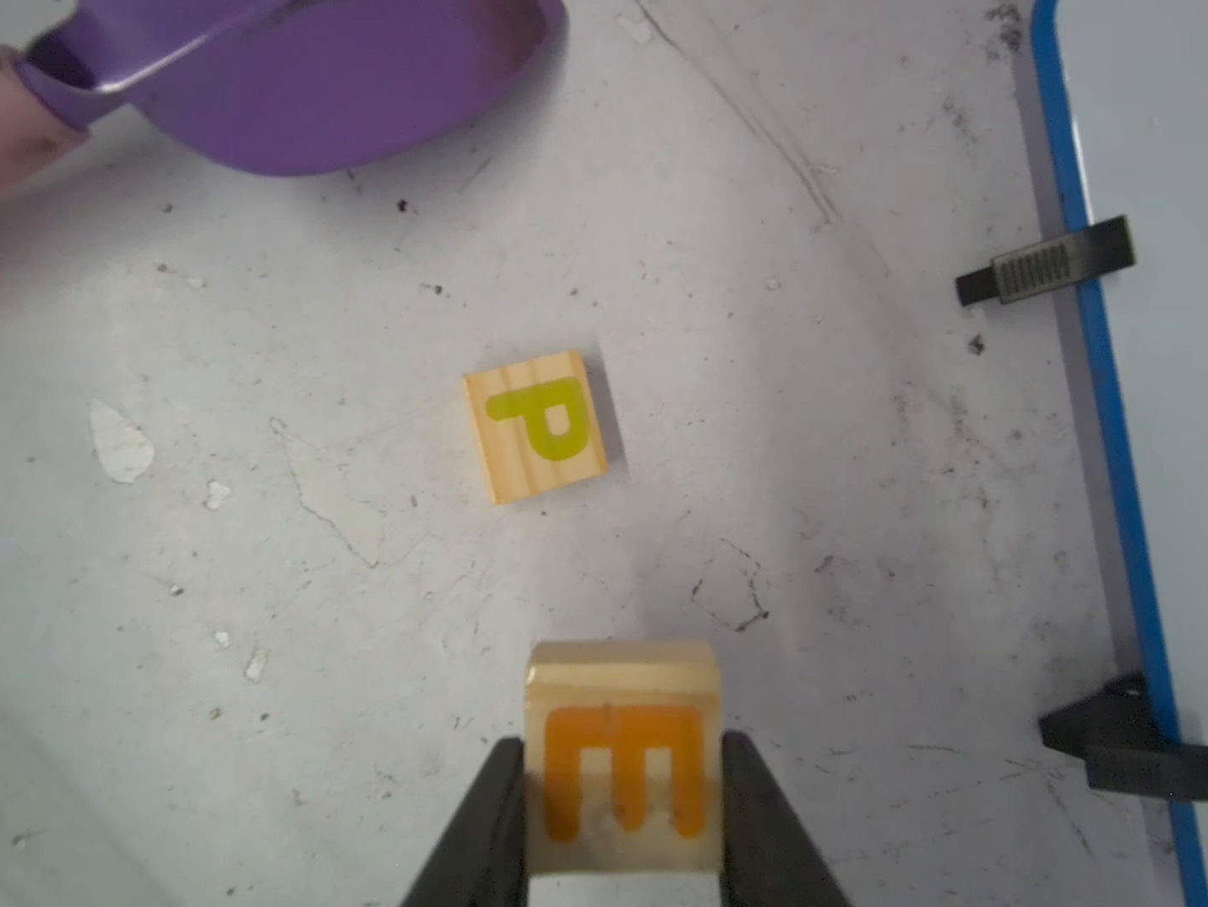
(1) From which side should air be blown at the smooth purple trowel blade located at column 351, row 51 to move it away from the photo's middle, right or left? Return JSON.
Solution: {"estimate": "right"}
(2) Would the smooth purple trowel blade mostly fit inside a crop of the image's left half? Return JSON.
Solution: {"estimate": "yes"}
